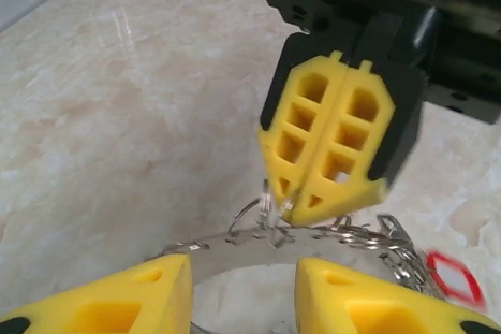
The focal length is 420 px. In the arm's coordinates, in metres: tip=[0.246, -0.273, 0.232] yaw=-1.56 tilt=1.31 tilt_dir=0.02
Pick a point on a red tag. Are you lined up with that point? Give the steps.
Red tag: at (475, 299)
Where the gripper would land, going straight down: below the picture
Gap right in the picture ≈ 0.156 m
Gap up in the picture ≈ 0.095 m
Picture right, in the arm's axes = (cos(yaw), sin(yaw)) = (cos(-1.56), sin(-1.56)) = (0.011, -1.000)
Picture up, in the arm's axes = (-sin(yaw), cos(yaw)) = (1.000, 0.011)
Move = gap right · picture right + gap up · picture up = 0.156 · (0.011, -1.000) + 0.095 · (1.000, 0.011) = (0.097, -0.155) m
New position = tip + move = (0.246, -0.273) + (0.097, -0.155) = (0.343, -0.428) m
Length of the move = √(0.097² + (-0.155)²) = 0.183 m
Lined up (within 0.02 m)? 0.183 ≥ 0.02, so no
